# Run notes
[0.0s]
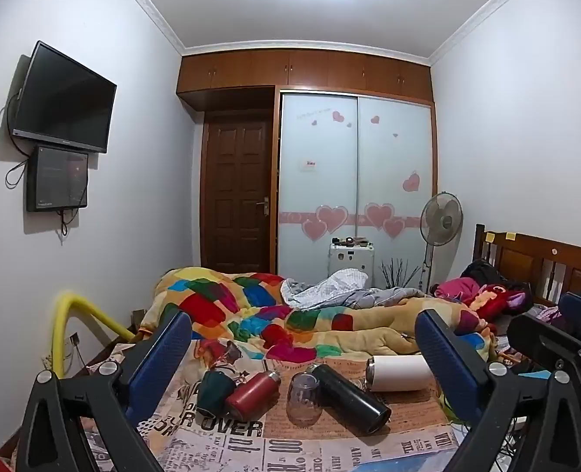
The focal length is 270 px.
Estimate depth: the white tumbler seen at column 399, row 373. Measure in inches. Depth: 18.4 in.
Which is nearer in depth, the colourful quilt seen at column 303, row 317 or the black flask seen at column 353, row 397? The black flask is closer to the camera.
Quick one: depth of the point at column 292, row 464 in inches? 12.7 in.
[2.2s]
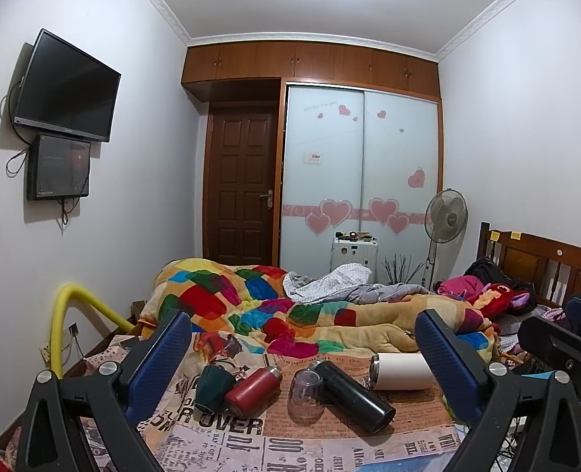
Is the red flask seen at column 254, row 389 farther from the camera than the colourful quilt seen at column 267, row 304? no
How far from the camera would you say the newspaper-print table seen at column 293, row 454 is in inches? I'd estimate 13.2 in.
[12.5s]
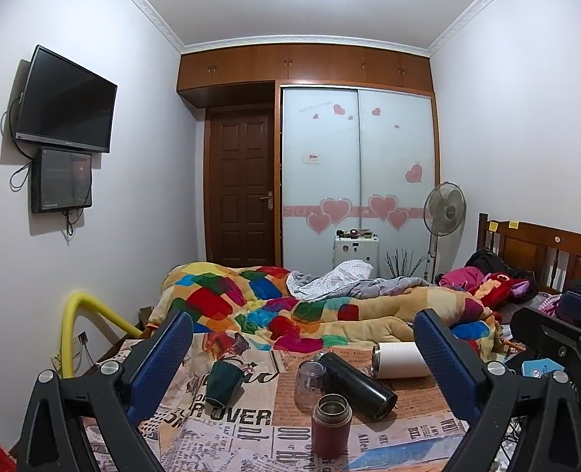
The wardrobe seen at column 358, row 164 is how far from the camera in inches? Approximately 90.9 in.
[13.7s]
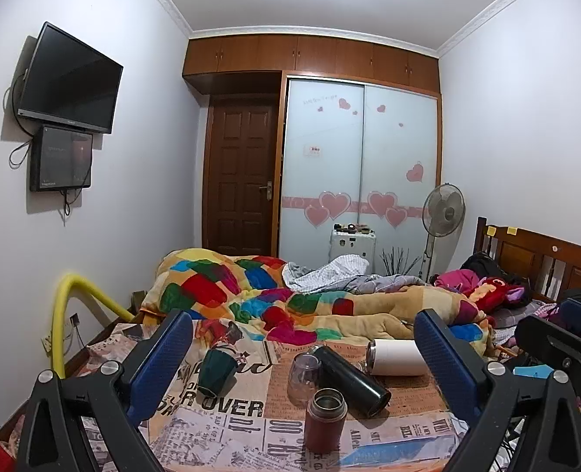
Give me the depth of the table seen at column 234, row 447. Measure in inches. I'd estimate 13.2 in.
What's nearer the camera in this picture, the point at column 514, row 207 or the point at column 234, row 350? The point at column 234, row 350 is closer to the camera.
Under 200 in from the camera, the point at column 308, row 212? yes
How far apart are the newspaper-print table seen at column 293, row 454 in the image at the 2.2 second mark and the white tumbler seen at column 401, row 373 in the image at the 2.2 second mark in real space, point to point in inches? Estimated: 10.5 in.
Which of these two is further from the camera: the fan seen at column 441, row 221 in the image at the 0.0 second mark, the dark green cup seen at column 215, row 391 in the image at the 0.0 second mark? That's the fan.
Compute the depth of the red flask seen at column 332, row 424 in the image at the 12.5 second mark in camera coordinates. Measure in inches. Approximately 11.9 in.
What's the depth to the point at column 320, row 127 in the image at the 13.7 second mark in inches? Looks like 89.0 in.
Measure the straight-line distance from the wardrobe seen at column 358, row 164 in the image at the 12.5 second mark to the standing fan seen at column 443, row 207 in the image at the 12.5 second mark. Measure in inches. The distance is about 34.3 in.
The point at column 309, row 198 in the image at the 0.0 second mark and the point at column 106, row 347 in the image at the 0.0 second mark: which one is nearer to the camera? The point at column 106, row 347 in the image at the 0.0 second mark sits closer.
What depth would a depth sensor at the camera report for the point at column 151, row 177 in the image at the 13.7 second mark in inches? Approximately 77.6 in.
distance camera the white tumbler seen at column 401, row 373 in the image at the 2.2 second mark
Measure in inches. The camera is 17.9 in from the white tumbler seen at column 401, row 373 in the image at the 2.2 second mark.
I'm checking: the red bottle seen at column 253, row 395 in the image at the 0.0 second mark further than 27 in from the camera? no
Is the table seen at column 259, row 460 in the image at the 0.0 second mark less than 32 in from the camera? yes
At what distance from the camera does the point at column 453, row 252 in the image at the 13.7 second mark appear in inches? Estimated at 78.8 in.
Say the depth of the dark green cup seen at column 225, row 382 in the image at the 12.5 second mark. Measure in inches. Roughly 18.2 in.
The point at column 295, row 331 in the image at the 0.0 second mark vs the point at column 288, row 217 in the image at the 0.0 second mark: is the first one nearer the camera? yes
